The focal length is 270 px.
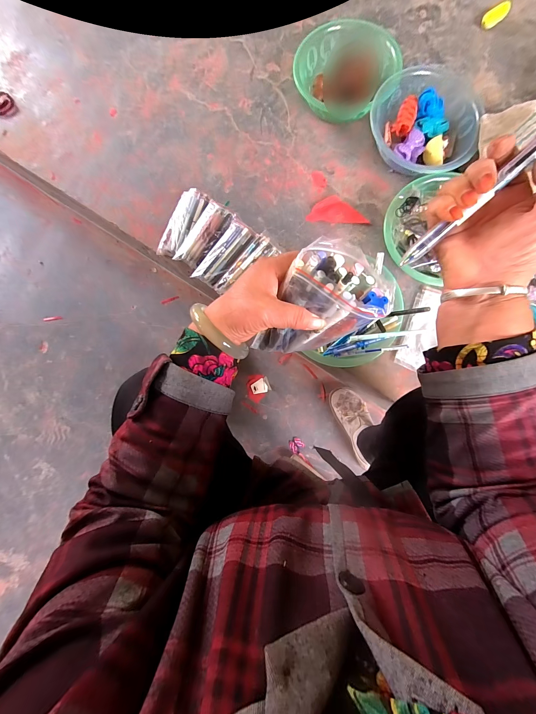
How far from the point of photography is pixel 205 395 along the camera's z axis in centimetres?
26.0

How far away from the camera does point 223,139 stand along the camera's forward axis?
2.227 feet

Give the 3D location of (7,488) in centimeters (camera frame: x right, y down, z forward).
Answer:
(-80.0, 40.3, 81.3)

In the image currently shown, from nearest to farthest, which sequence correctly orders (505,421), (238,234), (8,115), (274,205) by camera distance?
1. (505,421)
2. (238,234)
3. (274,205)
4. (8,115)

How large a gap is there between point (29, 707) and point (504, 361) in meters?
0.382

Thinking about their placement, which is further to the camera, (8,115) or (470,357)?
(8,115)

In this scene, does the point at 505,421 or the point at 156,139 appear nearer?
the point at 505,421

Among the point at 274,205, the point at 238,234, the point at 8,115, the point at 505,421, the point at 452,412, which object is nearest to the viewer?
the point at 505,421

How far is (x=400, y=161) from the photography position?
22.55 inches

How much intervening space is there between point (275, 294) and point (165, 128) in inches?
29.66

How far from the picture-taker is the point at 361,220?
2.064 ft

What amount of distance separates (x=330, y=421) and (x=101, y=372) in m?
0.717

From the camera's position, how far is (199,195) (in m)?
0.621

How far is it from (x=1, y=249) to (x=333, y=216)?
3.485ft

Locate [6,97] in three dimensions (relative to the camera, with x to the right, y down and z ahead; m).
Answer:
(-0.717, -0.711, 0.726)

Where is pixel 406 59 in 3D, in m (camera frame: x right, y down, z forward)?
(0.352, -0.760, 0.676)

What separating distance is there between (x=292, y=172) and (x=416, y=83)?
31.8 centimetres

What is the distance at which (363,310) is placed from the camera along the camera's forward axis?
0.718 feet

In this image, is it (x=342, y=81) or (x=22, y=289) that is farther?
(x=22, y=289)

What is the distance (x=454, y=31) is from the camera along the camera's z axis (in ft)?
2.219

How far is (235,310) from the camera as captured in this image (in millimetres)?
236

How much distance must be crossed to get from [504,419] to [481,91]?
87.6 cm

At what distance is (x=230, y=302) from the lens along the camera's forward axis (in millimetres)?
244
